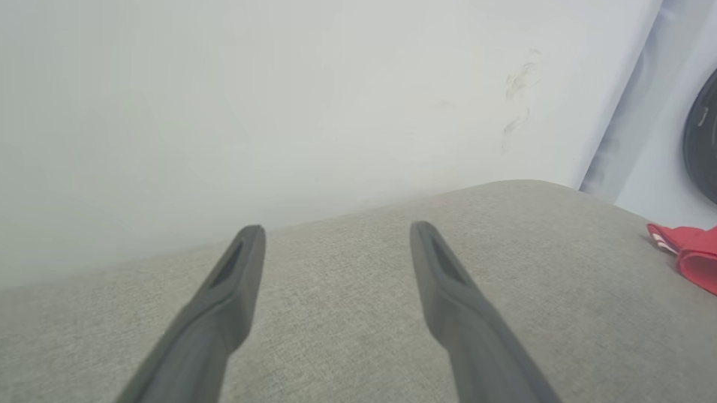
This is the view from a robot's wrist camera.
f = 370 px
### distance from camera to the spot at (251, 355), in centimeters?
19.1

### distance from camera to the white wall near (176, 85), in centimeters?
35.9

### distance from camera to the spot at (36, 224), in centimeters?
33.4

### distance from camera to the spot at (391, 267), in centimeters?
28.0

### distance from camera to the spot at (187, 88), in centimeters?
36.6

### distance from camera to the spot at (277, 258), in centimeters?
28.0

